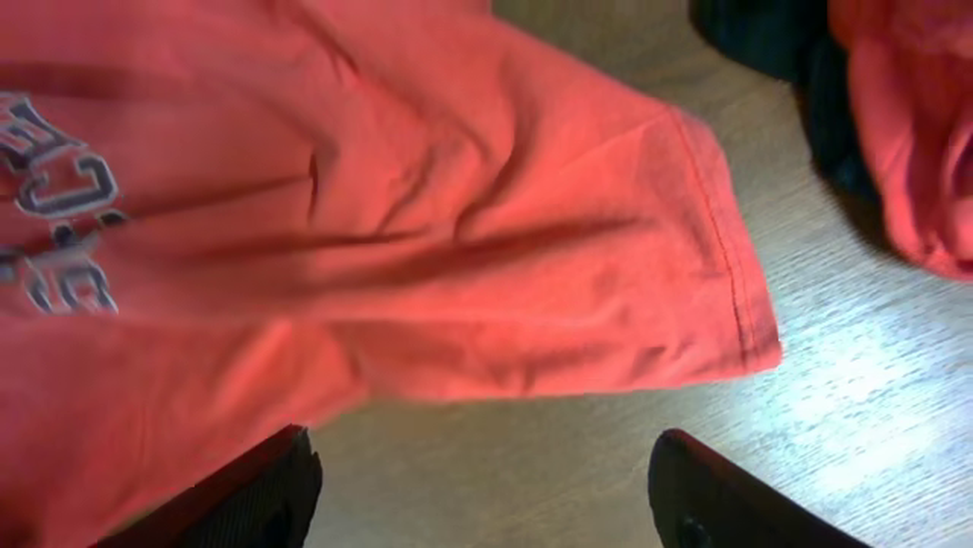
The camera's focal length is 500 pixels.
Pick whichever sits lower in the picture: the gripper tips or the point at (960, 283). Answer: the gripper tips
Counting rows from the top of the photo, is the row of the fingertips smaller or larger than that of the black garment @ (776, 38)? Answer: larger
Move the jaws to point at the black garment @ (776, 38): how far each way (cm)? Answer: 14.4 centimeters to the right / 7.6 centimeters up
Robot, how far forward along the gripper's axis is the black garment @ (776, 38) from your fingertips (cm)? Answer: 19.7 centimeters
